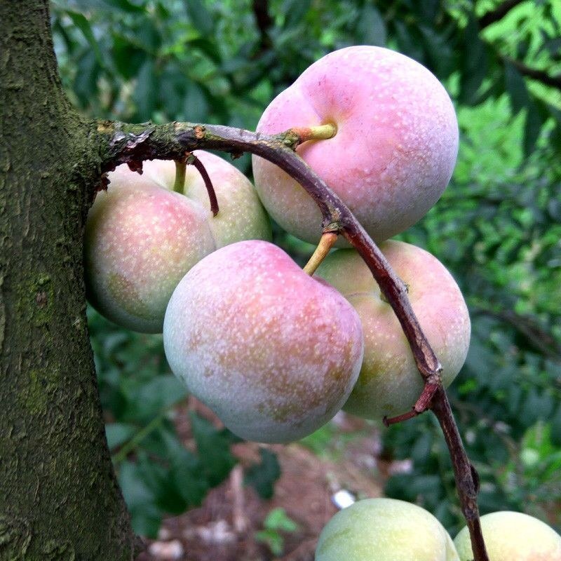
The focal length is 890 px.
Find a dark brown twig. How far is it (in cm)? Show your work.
Pixel: (207, 182)
Endpoints: (193, 153), (217, 213)
Size in the image = sqrt((217 - 193)**2 + (213 - 153)**2) = 65 px
Physical size ~ 1.6 cm
Depth = focal length * physical size / size in the image = 890 * 1.6 / 65 = 21.9 cm
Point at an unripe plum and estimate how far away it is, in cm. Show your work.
Pixel: (364, 143)
Endpoints: (266, 207), (442, 87)
Size in the image = sqrt((442 - 266)**2 + (207 - 87)**2) = 213 px
Physical size ~ 5.2 cm
Depth = focal length * physical size / size in the image = 890 * 5.2 / 213 = 21.7 cm
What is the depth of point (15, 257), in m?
0.189
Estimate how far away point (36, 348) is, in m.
0.191
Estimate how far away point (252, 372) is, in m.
0.197
